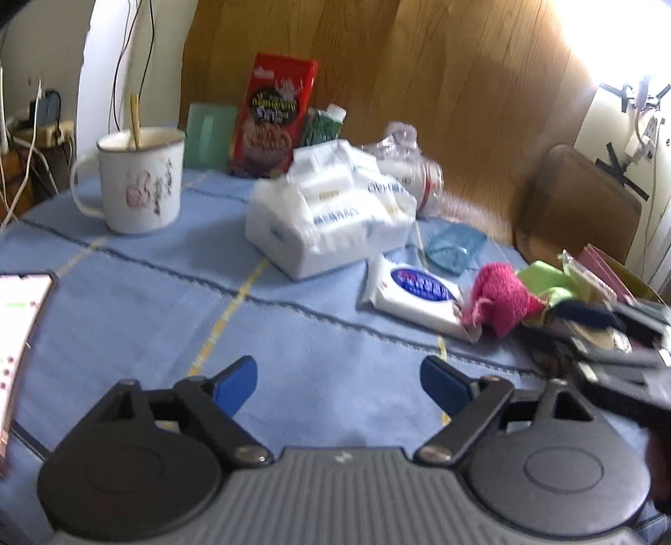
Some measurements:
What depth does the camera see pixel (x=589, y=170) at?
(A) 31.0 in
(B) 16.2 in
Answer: (B) 16.2 in
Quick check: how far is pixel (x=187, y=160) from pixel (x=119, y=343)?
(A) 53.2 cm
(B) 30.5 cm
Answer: (B) 30.5 cm
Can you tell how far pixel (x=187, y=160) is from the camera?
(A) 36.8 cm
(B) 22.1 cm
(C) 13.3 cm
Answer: (A) 36.8 cm
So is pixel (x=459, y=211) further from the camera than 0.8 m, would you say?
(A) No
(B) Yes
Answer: (A) No
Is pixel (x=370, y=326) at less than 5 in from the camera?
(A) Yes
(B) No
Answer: (B) No
